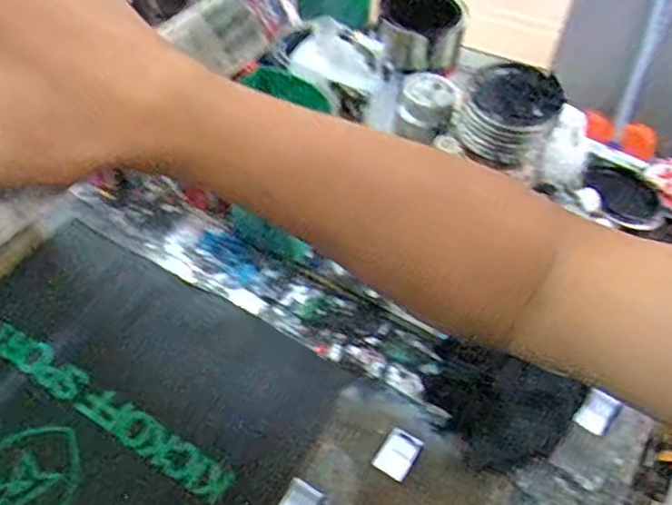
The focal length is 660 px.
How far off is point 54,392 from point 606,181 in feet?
2.082

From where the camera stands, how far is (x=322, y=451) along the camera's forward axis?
592mm

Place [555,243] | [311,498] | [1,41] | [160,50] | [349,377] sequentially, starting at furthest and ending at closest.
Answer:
[349,377] → [311,498] → [555,243] → [160,50] → [1,41]

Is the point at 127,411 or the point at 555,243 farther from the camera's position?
the point at 127,411

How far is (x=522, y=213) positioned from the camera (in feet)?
1.125

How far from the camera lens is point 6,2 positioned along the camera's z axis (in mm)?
248

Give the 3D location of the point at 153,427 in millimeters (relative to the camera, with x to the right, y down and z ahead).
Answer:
(-164, 157, 590)

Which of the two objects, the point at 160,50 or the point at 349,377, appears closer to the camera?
the point at 160,50

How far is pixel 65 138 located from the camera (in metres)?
0.264

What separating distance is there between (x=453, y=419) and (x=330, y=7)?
1.676ft

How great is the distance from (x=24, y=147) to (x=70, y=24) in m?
0.054

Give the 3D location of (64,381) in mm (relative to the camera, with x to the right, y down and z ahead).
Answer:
(-251, 118, 606)

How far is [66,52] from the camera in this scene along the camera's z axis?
0.259 m

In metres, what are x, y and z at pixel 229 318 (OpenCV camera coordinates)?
(-0.111, 0.068, 0.681)

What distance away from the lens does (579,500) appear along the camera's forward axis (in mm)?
581

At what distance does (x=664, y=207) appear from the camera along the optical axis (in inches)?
31.53

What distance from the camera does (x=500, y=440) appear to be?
1.999 feet

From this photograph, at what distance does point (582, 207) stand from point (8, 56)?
61.4cm

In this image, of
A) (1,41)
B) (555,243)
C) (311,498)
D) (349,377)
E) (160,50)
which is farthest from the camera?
(349,377)

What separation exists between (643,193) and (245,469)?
574 millimetres

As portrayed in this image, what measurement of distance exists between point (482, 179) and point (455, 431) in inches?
13.32

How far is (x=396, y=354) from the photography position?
66.0 cm
